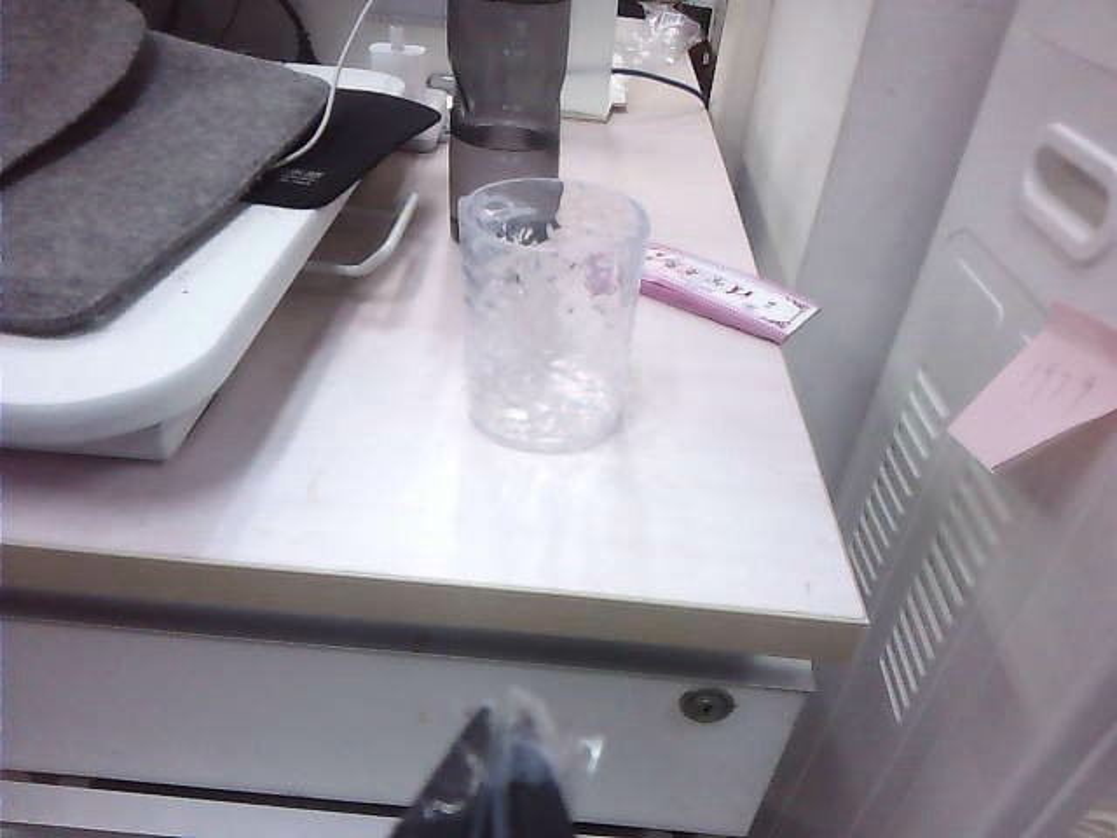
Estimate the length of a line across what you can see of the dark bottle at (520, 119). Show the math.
Real size: about 6.8 cm
Endpoints: (451, 119), (559, 119)
Size in the image = 559 - 451 = 108 px
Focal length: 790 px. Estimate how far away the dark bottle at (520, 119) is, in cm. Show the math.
Depth = focal length * real size / size in the image = 790 * 6.8 / 108 = 49.7 cm
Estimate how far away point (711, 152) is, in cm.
72.4
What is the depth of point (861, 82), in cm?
46.2
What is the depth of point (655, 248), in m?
0.519
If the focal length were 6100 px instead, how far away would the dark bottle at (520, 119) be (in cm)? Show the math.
Depth = focal length * real size / size in the image = 6100 * 6.8 / 108 = 384.1 cm
